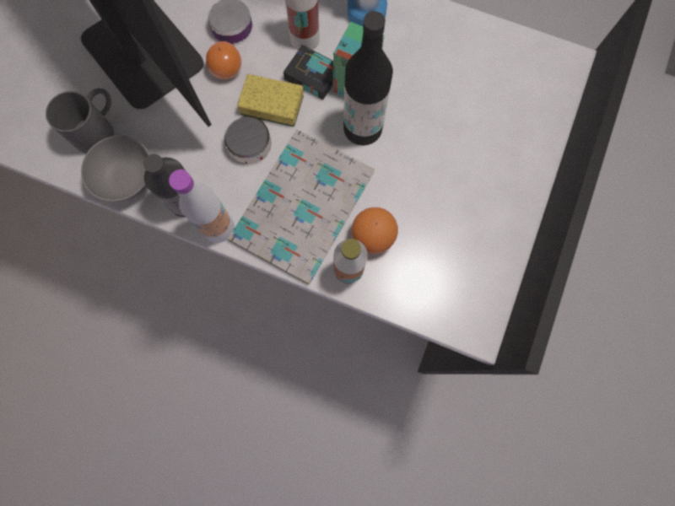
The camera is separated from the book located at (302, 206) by 91 cm.
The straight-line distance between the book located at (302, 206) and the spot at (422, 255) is 24 cm.
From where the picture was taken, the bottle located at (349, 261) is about 76 cm away.
